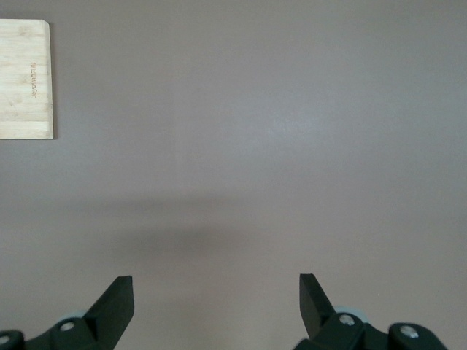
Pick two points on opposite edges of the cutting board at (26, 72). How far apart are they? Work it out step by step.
Actual span ~ 24.0 cm
Endpoints: (26, 20), (26, 138)
Span in the image = 138 - 20 = 118 px
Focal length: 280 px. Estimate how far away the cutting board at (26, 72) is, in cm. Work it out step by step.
Distance from the camera = focal length * actual span / span in the image = 280 * 24.0 / 118 = 56.9 cm
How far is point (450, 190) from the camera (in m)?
0.60
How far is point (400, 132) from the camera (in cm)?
59.0
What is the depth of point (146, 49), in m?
0.58
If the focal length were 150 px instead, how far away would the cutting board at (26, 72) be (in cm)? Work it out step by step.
Distance from the camera = focal length * actual span / span in the image = 150 * 24.0 / 118 = 30.5 cm
